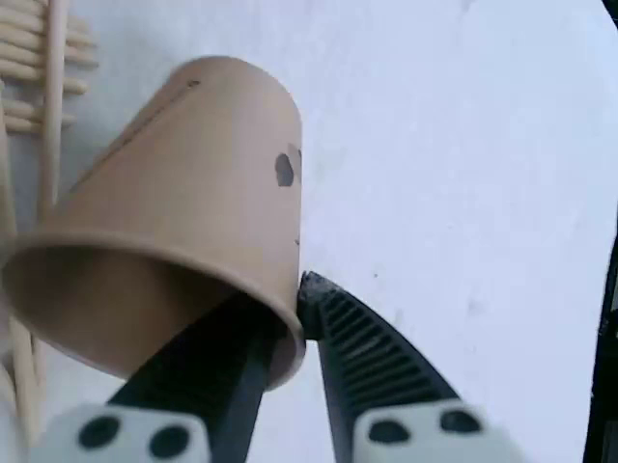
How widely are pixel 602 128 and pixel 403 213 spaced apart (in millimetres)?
338

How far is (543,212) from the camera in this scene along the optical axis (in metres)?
0.373

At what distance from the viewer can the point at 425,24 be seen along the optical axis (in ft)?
0.934

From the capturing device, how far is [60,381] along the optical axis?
6.49 inches

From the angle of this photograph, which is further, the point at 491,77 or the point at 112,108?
the point at 491,77

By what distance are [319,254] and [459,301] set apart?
0.125 metres

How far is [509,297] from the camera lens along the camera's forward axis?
0.335m

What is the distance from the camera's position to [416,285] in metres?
0.271

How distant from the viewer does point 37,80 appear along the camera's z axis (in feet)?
0.486

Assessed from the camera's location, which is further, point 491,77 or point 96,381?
point 491,77

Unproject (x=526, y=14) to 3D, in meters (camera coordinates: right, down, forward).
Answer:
(0.179, -0.186, 0.374)

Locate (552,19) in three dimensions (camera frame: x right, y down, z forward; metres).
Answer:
(0.218, -0.198, 0.406)

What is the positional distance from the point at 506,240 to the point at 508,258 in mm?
14

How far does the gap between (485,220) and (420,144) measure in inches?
3.36

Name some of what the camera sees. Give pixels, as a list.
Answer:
- spotted cup (165,193)

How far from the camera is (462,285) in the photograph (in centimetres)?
29.9

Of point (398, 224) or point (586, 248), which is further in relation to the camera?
point (586, 248)

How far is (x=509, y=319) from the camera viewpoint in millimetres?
335
